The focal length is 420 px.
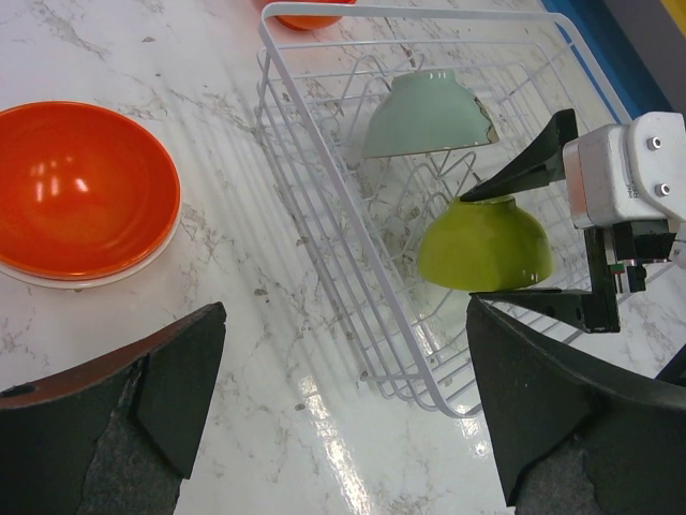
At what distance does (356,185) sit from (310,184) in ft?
0.161

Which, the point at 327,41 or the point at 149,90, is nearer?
the point at 149,90

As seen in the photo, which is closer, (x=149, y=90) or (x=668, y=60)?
(x=149, y=90)

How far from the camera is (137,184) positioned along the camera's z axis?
0.942 feet

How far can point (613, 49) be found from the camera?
77.3 cm

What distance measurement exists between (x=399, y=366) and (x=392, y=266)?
0.305 feet

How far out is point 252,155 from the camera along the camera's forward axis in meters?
0.378

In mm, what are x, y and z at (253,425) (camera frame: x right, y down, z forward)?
(-69, 120, 302)

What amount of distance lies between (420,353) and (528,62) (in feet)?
1.887

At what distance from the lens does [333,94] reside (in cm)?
44.7

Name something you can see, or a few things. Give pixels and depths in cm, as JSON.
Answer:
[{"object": "pale green bowl", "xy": [423, 113], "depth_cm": 32.8}]

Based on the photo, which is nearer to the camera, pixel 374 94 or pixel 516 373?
pixel 516 373

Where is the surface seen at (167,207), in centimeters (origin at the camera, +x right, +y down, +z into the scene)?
(-11.6, -3.3, 26.8)

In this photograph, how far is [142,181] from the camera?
0.286 m

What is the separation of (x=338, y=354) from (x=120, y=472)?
0.891 ft

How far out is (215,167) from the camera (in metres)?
0.358

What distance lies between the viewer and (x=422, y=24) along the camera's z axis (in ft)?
1.837

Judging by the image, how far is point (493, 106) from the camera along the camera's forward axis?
56.5 cm
